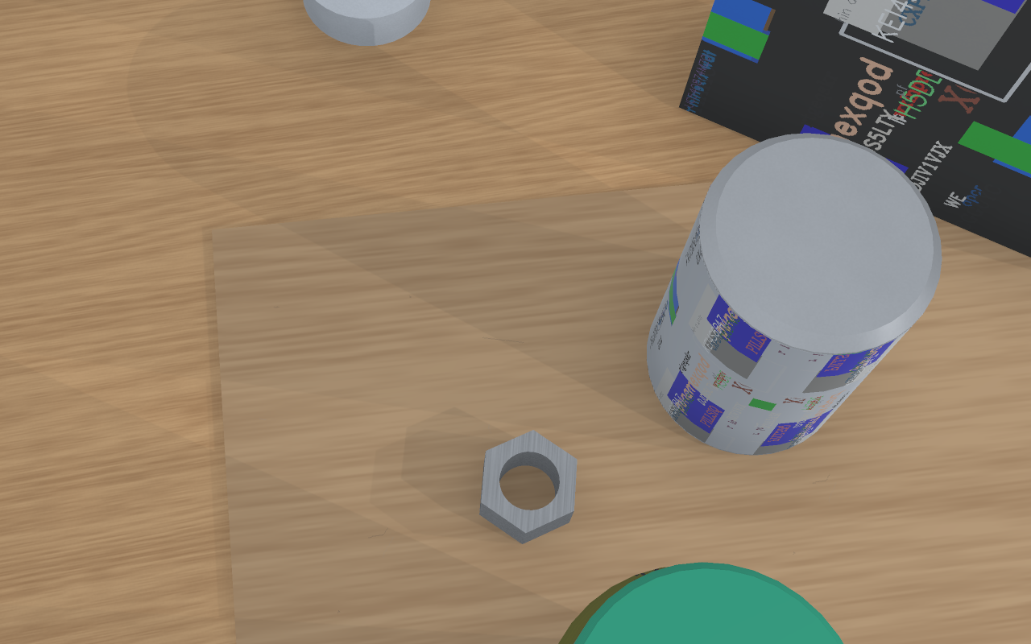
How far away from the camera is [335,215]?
1.666 feet

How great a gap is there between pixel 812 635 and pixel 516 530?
156 millimetres

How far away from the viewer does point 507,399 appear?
481 mm

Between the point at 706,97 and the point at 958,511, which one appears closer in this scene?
the point at 958,511

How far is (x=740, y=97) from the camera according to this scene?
0.509 m

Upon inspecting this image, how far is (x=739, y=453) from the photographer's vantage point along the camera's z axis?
1.552 feet

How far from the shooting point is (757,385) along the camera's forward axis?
0.413 m

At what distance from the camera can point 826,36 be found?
1.504ft

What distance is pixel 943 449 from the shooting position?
48.4 centimetres

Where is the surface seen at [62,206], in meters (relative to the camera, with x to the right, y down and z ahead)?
(-0.174, -0.044, 0.502)

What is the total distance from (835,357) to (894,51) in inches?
5.06

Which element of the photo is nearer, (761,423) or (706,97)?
(761,423)

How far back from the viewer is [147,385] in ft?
1.563

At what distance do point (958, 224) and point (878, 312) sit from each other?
15.8cm

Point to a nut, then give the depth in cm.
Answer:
[540, 458], 46.0 cm

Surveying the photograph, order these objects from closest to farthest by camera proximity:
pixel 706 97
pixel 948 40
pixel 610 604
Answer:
pixel 610 604
pixel 948 40
pixel 706 97

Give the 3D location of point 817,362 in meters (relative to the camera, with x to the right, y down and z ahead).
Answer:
(0.090, 0.012, 0.387)

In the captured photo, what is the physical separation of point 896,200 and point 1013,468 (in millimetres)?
143
